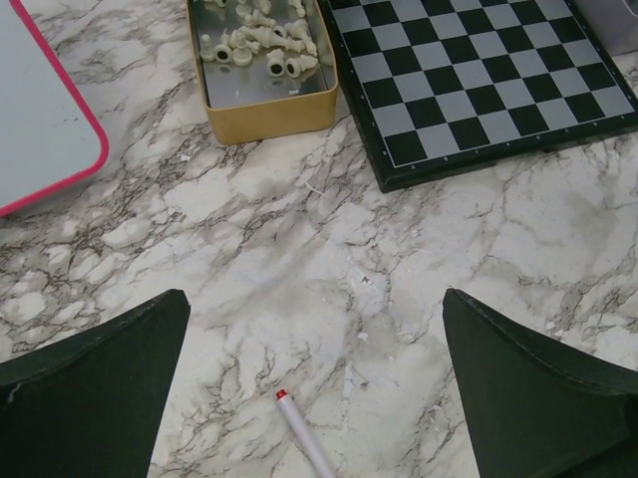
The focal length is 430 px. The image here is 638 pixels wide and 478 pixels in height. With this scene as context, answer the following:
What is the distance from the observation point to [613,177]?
1.322 feet

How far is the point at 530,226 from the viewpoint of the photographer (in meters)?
0.381

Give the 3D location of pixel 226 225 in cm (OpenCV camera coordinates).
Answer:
(-7.9, -1.1, 37.3)

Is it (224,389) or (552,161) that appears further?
(552,161)

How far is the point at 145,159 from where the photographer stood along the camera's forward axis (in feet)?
1.288

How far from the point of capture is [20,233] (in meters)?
0.364

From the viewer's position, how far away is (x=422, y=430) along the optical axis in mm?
317

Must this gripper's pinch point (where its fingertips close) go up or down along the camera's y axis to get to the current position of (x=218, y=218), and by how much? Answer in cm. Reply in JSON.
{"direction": "up", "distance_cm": 3.8}

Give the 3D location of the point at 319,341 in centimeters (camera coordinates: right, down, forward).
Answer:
(0.1, 8.1, 34.0)

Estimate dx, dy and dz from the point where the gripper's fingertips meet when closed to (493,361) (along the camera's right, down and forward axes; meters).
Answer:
(0.044, 0.009, -0.048)

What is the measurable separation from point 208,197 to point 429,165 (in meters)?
0.196

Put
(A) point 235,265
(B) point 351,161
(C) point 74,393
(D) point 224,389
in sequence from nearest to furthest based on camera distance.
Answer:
(C) point 74,393 < (D) point 224,389 < (A) point 235,265 < (B) point 351,161

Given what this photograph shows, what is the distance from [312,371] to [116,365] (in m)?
0.245

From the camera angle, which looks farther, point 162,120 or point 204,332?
point 162,120

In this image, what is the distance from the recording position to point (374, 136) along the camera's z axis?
0.391 meters

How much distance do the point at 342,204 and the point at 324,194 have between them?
0.73 inches

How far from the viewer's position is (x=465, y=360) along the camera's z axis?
123 mm

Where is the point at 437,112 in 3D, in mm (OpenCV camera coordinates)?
(111, -119, 402)

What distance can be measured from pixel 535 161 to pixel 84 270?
0.414 metres

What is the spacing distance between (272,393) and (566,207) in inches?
12.15

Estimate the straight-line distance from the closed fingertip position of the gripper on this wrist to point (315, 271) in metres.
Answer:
0.211

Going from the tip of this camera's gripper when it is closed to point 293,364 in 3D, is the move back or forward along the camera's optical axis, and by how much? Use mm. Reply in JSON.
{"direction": "forward", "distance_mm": 183}

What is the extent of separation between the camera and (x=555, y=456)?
7.3 centimetres

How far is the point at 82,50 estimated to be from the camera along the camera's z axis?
435 millimetres

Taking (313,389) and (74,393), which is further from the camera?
(313,389)

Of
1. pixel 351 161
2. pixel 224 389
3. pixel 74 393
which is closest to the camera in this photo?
pixel 74 393

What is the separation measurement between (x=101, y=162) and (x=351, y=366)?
258 mm
